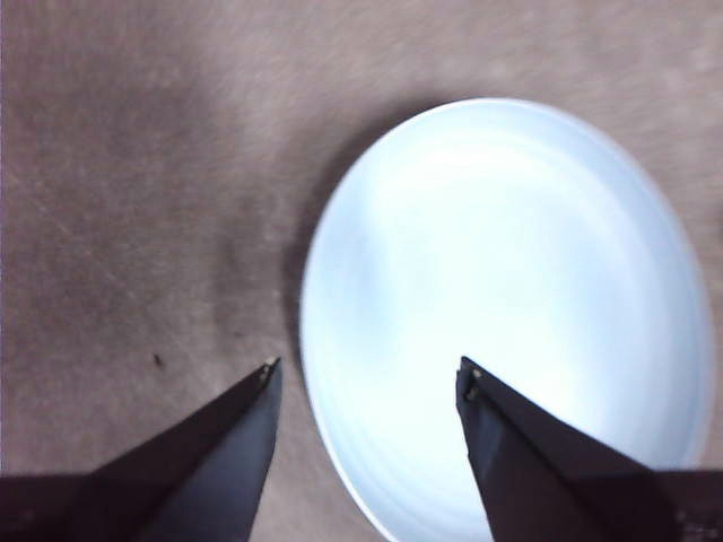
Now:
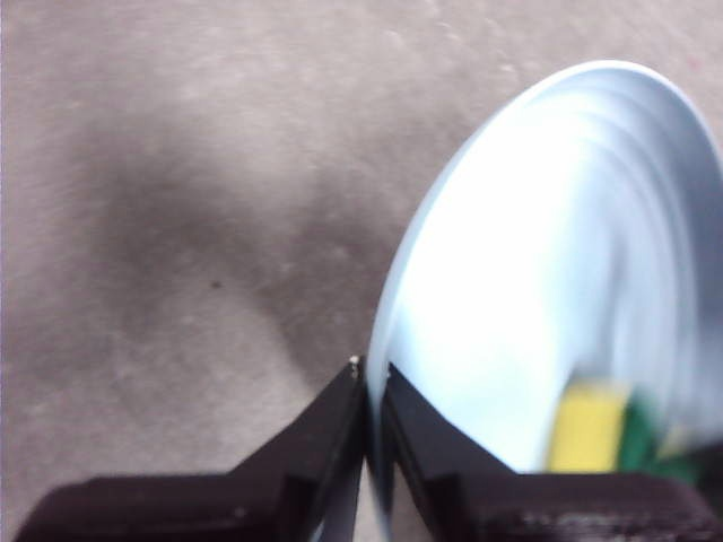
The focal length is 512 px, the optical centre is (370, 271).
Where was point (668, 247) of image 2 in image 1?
out of view
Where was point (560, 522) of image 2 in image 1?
on the gripper
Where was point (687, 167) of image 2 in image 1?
out of view
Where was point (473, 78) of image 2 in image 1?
out of view
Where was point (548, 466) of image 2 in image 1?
out of view
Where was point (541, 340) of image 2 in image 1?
out of view
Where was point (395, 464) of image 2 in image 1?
on the gripper
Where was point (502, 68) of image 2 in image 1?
out of view
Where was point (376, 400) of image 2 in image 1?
on the gripper
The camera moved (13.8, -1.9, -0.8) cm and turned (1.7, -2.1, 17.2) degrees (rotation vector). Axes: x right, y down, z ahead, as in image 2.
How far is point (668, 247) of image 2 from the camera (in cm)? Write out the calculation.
In image 1: out of view, so can't triangulate
Estimated depth ≈ 20.7 cm
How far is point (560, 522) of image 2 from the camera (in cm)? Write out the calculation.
In image 1: it moves with the camera, so can't triangulate
Estimated depth ≈ 5.2 cm
